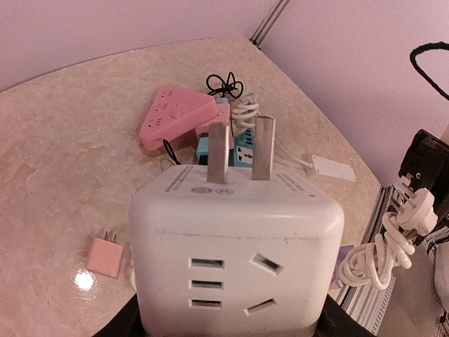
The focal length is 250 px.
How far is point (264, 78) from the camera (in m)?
0.692
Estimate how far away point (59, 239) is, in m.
0.272
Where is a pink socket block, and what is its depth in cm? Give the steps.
Pixel: (179, 109)
Edge pixels: (141, 128), (204, 93)
Size in the image = sqrt((204 - 141)**2 + (128 - 93)**2) = 72 px
Real size ~ 11.8 cm
Depth = focal length * real size / size in the image = 250 * 11.8 / 72 = 41.0 cm
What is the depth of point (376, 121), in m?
0.706
